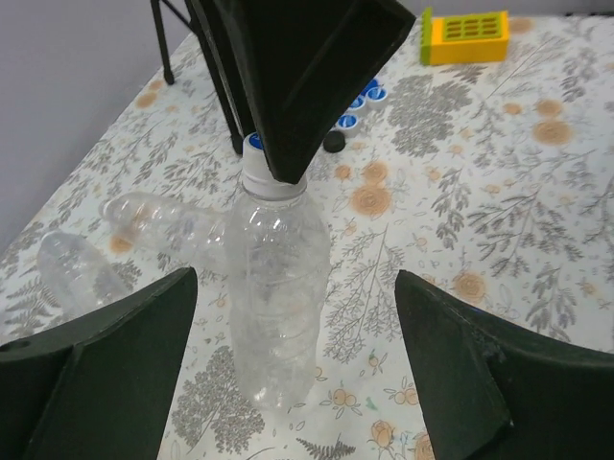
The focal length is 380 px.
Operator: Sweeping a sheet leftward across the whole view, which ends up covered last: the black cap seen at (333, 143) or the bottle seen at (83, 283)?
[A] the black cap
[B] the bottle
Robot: B
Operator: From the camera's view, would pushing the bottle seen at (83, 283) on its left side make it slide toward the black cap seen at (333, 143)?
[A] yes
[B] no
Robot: A
